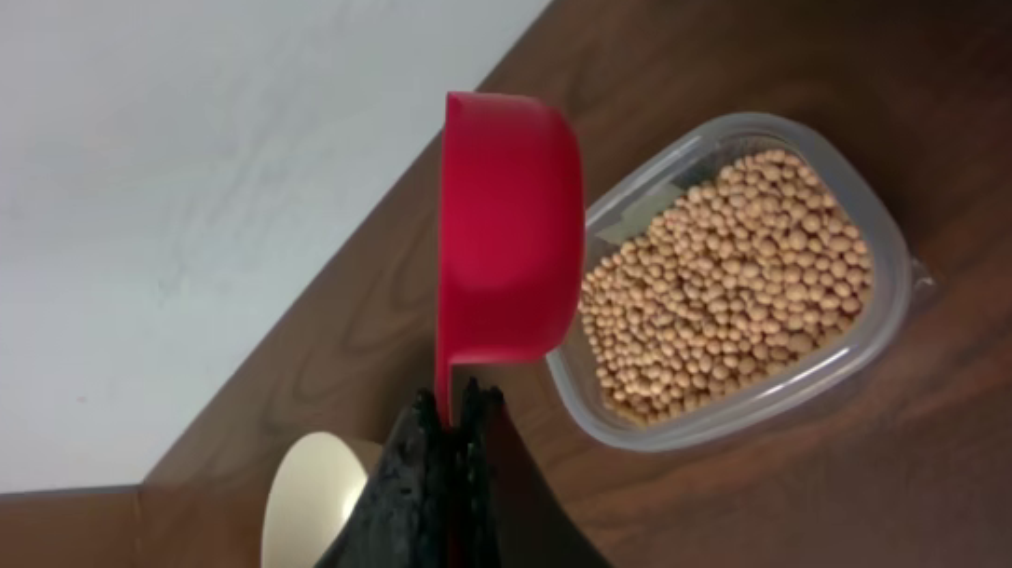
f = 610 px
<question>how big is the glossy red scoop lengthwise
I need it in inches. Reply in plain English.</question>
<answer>That's around 1.7 inches.</answer>
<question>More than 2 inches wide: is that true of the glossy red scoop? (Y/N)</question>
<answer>N.</answer>
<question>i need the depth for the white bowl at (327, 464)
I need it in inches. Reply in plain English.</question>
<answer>About 17.5 inches from the camera.</answer>
